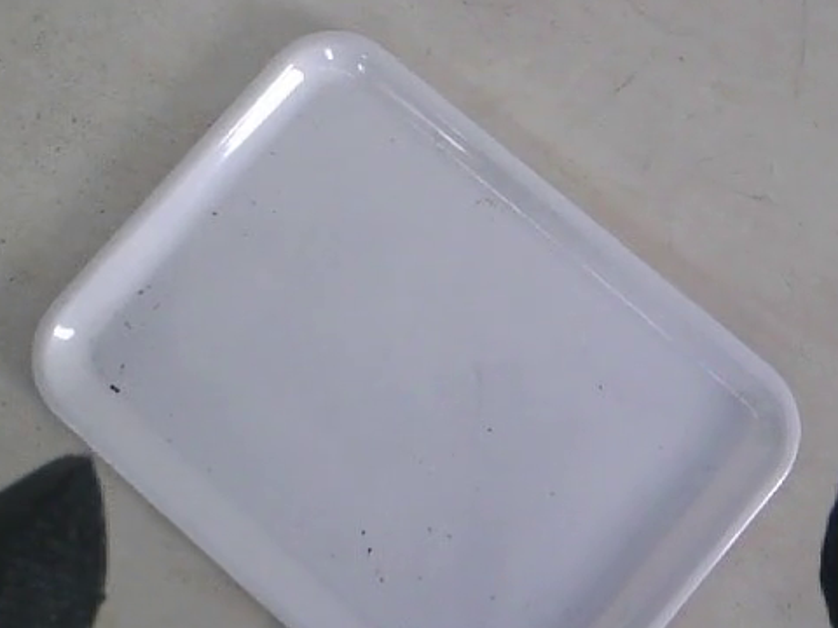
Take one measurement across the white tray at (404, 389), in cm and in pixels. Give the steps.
Real span ~ 25.7 cm
Edge pixels: (156, 191), (669, 618)
Span in the image = sqrt((669 - 156)**2 + (618 - 191)**2) = 667 px
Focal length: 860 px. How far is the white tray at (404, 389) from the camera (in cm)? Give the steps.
Distance = focal length * real span / span in the image = 860 * 25.7 / 667 = 33.1 cm
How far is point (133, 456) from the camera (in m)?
0.34
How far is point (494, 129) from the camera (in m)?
0.35
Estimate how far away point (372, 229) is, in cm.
34.8
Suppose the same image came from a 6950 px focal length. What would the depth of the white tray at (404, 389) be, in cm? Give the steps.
Distance = focal length * real span / span in the image = 6950 * 25.7 / 667 = 267.8 cm
